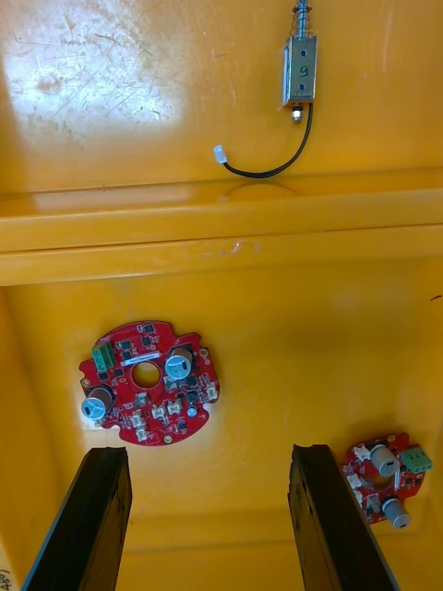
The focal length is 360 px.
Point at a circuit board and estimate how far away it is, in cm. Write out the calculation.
Pixel: (168, 411)
Edge pixels: (109, 397), (211, 363)
Apparent span = √((211 - 109)² + (397 - 363)²) = 108 px
Actual span ≈ 7.4 cm
Depth = focal length · actual span / apparent span = 360 · 7.4 / 108 = 24.7 cm
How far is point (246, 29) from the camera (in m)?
0.185
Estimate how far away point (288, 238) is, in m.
0.157
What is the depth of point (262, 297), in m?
0.235
